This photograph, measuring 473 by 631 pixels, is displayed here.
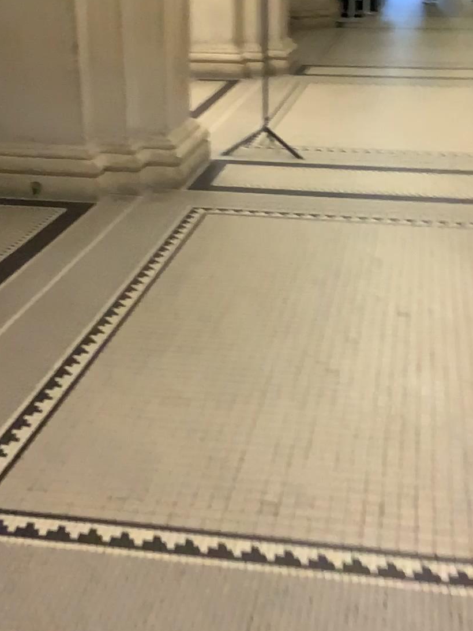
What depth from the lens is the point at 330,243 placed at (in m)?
4.26

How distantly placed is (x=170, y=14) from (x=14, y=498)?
313 centimetres

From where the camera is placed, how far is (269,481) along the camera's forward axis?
2.51m

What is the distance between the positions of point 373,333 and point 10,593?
1.69 m

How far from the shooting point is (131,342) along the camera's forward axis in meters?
3.30

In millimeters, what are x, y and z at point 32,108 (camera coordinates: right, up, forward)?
(-1081, 1091, 4843)

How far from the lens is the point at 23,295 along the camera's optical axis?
3.69 metres

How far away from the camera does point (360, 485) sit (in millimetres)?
2492

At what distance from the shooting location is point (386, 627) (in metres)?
2.01

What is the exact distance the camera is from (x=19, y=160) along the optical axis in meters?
4.99

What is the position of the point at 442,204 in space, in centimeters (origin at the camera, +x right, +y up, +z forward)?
(109, 58, 479)

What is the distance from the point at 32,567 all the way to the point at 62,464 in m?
0.43

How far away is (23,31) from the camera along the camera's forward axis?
4712 mm

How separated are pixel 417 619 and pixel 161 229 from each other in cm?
270

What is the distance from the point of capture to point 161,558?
2.24 m

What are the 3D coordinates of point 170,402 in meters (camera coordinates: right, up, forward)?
(-0.20, -0.27, 2.91)
